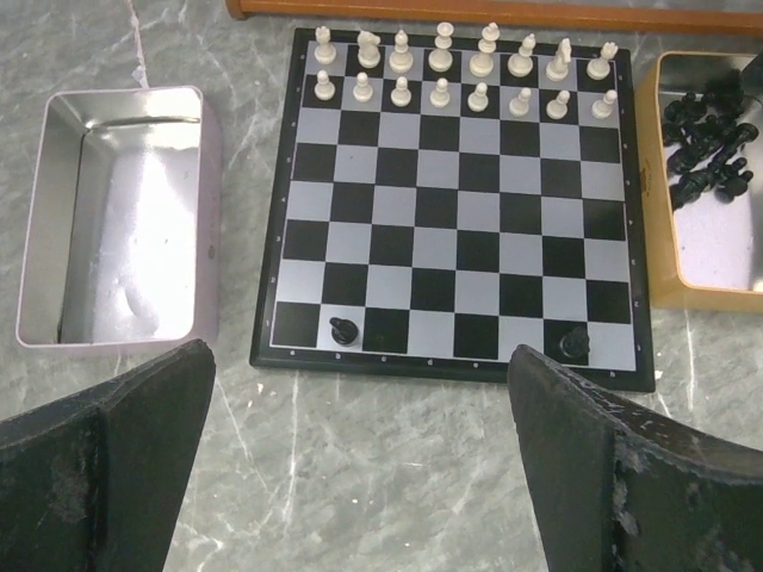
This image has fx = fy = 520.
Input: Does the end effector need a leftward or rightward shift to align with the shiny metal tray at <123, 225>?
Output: Left.
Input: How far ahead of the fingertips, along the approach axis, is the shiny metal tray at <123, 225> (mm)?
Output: Roughly 209 millimetres ahead of the tips.
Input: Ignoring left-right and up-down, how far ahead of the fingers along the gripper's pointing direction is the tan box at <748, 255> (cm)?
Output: 19.1 centimetres more.
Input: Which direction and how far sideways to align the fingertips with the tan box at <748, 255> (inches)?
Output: Estimate: 11.4 inches to the right.
